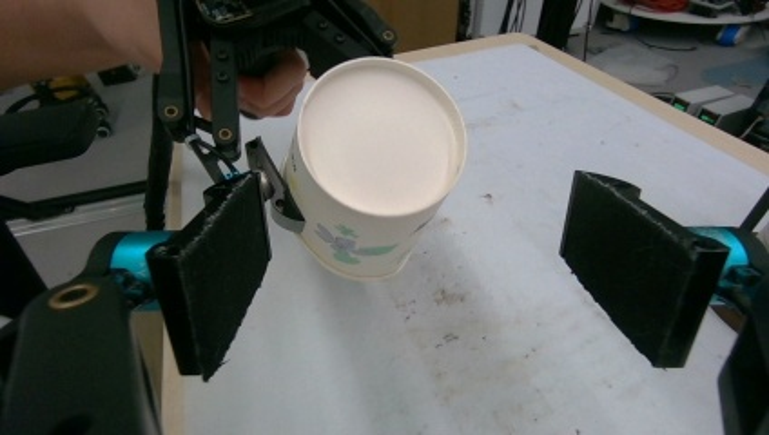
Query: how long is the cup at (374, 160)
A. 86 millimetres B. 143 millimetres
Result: A
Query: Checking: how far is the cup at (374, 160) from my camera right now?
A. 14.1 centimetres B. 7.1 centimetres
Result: A
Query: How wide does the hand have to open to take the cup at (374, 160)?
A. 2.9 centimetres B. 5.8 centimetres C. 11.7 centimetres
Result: B
